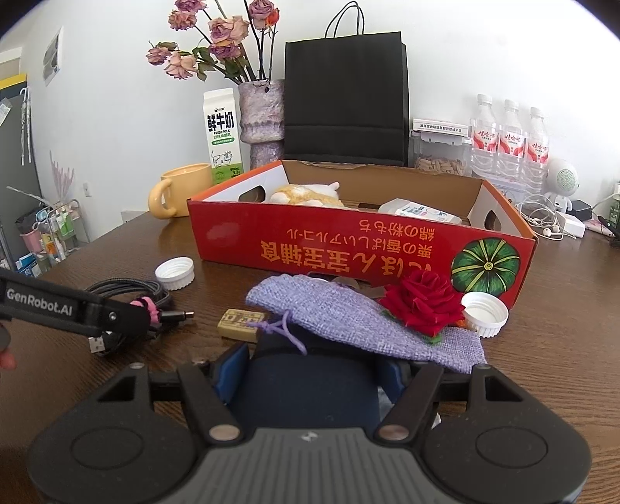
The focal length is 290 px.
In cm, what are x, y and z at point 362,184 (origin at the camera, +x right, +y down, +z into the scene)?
(7.9, -14.5, 42.0)

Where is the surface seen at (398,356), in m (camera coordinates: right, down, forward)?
(0.038, 0.033, 0.120)

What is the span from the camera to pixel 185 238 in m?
0.372

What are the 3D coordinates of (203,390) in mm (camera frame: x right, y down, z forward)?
(-31, 32, 74)

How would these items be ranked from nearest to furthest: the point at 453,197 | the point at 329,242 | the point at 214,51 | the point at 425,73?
1. the point at 329,242
2. the point at 453,197
3. the point at 214,51
4. the point at 425,73

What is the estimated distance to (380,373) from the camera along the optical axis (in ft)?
0.387

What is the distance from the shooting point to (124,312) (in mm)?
134

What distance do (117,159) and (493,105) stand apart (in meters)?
1.358

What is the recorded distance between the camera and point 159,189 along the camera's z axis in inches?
15.56

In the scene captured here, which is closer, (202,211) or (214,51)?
(202,211)

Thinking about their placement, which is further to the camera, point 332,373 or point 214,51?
point 214,51

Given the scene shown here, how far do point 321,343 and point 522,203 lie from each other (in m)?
0.513

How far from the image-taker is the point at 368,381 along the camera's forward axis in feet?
0.369

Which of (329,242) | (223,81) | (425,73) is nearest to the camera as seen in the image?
(329,242)

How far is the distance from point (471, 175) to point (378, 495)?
1.927 feet

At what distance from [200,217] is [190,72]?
470 mm

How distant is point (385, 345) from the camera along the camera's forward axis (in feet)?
0.411

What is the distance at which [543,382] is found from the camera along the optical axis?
0.143 meters

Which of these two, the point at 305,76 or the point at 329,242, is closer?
the point at 329,242

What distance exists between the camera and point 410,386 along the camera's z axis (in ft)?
0.257

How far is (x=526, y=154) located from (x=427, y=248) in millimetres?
472

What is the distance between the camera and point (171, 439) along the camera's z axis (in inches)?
1.96

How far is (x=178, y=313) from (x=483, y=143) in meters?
0.591
